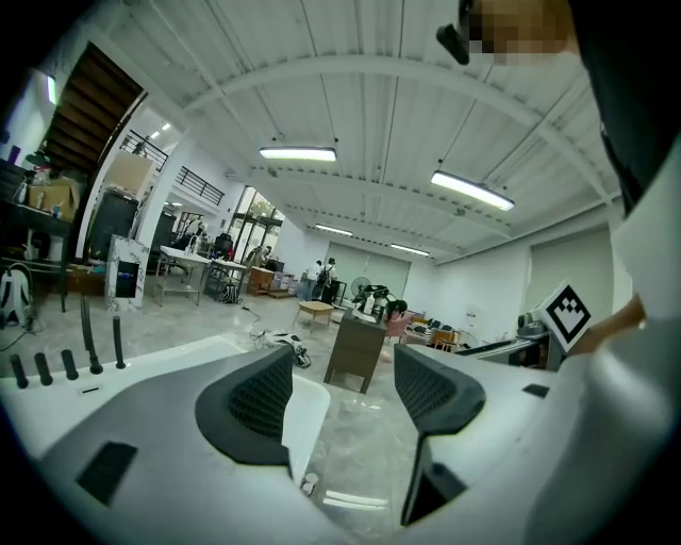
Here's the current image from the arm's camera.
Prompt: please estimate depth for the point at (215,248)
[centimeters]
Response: Roughly 389 centimetres.

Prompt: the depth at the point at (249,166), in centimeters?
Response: Roughly 286 centimetres.

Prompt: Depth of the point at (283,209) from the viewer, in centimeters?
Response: Estimated at 456 centimetres.

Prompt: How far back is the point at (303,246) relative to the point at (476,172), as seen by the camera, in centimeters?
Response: It's 351 centimetres farther away.

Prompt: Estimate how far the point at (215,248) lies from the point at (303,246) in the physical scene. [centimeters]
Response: Looks like 269 centimetres.

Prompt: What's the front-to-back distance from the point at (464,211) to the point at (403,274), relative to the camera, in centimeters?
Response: Something like 269 centimetres.

